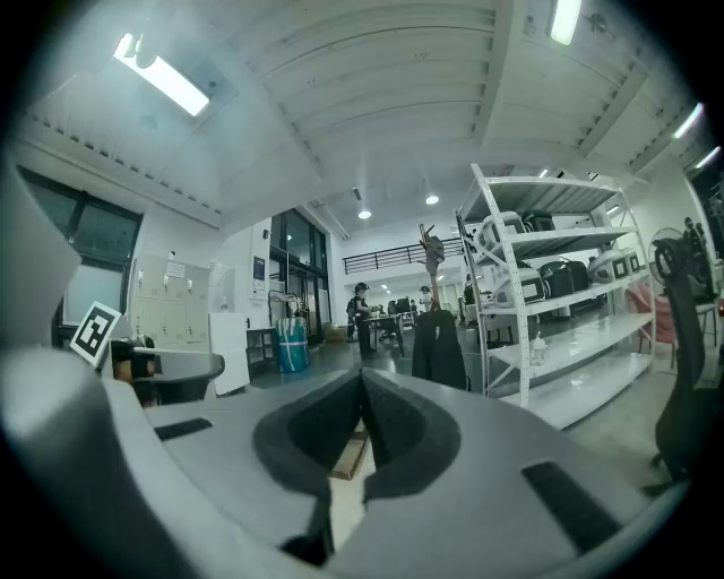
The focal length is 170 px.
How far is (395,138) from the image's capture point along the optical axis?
4.801 feet

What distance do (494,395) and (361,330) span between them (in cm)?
254.6

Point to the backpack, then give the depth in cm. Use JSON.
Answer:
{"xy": [440, 350], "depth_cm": 87.1}

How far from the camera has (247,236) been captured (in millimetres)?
2855

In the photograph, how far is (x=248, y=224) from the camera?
7.480ft

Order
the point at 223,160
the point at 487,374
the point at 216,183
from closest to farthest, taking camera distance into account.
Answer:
the point at 487,374, the point at 223,160, the point at 216,183

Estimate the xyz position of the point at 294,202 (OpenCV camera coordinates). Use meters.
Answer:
(-0.891, -1.122, 2.066)

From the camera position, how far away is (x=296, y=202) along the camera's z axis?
206.7 centimetres

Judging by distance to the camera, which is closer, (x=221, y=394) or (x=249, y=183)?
(x=221, y=394)

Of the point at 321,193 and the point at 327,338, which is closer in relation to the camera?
the point at 321,193

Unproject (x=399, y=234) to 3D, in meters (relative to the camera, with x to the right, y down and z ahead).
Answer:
(1.531, -2.069, 6.521)

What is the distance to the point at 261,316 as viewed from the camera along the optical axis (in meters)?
2.964

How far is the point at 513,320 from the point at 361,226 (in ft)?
19.966

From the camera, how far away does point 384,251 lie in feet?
21.240

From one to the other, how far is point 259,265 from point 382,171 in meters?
2.805

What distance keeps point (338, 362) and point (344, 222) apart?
207.36 inches

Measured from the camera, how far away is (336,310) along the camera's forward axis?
226.47 inches

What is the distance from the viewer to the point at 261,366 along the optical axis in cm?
256.7
